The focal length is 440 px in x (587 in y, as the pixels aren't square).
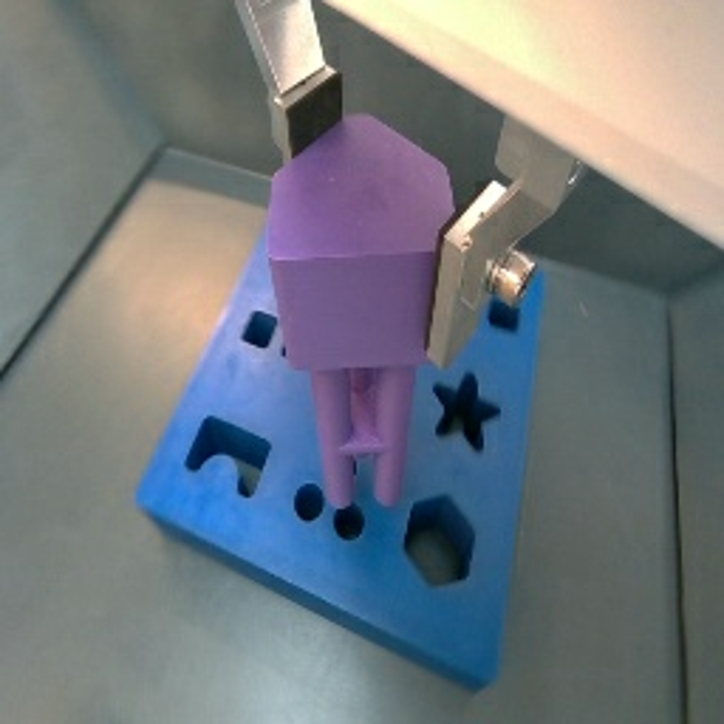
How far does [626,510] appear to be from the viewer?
31.6 cm

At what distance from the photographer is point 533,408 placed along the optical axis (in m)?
0.351

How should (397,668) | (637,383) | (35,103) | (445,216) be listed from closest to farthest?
(445,216) < (397,668) < (637,383) < (35,103)

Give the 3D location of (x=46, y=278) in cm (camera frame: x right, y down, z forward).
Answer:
(-28.5, -5.8, 40.5)

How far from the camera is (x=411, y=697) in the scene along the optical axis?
0.888 ft

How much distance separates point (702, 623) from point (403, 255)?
28.5 centimetres

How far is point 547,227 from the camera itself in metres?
0.396

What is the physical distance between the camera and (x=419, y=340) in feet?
0.486

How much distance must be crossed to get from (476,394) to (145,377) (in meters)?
0.269

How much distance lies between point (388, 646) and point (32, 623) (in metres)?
0.237

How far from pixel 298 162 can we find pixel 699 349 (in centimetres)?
34.9

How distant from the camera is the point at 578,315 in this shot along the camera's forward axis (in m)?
0.388

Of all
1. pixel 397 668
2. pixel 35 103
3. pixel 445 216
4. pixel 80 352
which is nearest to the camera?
pixel 445 216

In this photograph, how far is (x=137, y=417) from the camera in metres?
0.356

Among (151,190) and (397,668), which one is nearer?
(397,668)

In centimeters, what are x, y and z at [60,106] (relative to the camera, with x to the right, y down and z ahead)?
(-29.0, -19.0, 43.2)

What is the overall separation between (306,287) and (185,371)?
0.890 feet

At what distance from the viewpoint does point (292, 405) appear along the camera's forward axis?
0.300 metres

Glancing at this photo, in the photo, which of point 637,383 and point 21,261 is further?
point 21,261

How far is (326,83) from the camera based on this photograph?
146 mm

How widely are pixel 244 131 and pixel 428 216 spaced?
1.246 ft

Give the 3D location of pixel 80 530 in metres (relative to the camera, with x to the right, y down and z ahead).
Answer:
(-0.198, 0.092, 0.317)

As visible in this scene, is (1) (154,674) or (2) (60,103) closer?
(1) (154,674)
